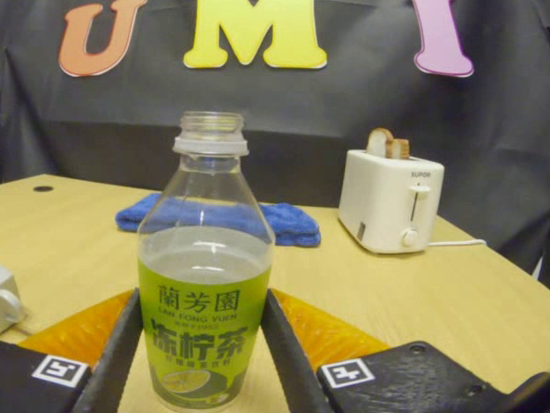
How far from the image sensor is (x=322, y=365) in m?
0.088

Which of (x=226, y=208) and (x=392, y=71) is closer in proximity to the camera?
(x=226, y=208)

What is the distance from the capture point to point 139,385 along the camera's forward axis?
175mm

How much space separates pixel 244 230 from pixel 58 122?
0.908 m

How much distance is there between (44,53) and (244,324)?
112.0 centimetres

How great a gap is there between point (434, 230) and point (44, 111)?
1.159 meters

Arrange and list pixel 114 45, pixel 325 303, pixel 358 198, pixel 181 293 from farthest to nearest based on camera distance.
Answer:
1. pixel 114 45
2. pixel 358 198
3. pixel 325 303
4. pixel 181 293

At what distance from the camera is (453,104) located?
1.961 ft

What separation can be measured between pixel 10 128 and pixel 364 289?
3.909 feet

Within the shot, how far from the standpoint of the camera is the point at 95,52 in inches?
25.43

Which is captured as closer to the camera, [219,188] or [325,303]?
[219,188]

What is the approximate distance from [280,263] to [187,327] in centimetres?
32.8

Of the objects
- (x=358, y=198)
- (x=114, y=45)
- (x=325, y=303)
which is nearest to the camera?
(x=325, y=303)

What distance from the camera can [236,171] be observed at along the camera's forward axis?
5.05 inches

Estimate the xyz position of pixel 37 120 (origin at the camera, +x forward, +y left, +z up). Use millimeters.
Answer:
(701, 767, 302)

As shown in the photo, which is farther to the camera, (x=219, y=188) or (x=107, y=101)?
(x=107, y=101)

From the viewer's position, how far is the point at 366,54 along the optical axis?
60.1 cm

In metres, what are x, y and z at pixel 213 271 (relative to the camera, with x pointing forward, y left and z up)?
(0.112, 0.023, -0.029)

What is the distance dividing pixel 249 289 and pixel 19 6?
57.61 inches

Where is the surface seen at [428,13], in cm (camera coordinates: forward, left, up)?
(52.9, -43.5, 51.1)

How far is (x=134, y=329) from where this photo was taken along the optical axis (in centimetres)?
11.7

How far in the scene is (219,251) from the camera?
11.5 cm

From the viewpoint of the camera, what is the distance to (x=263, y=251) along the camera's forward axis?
0.127m
